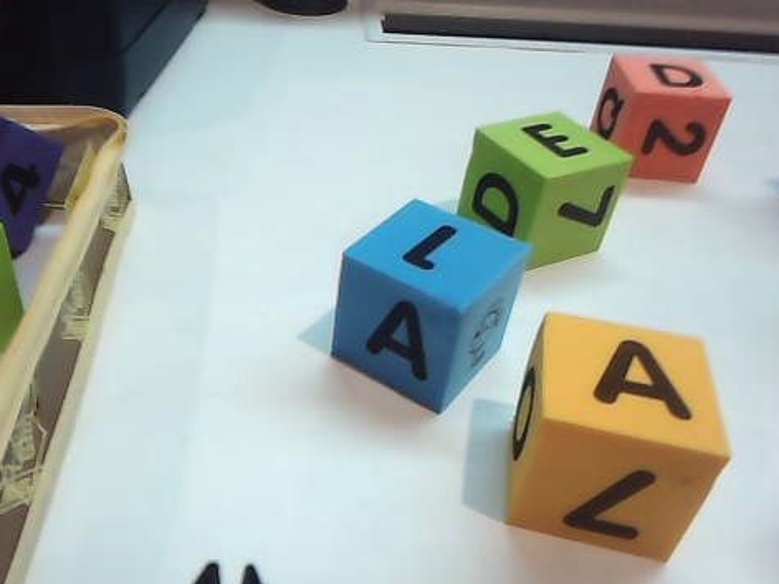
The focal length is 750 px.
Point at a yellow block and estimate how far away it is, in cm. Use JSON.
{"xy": [611, 430], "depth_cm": 20.8}
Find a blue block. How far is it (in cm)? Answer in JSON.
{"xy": [429, 303], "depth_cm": 25.4}
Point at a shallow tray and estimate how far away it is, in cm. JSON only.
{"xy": [9, 442], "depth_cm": 20.2}
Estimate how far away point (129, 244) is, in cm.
35.2
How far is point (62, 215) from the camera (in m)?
0.363
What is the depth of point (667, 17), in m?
0.655
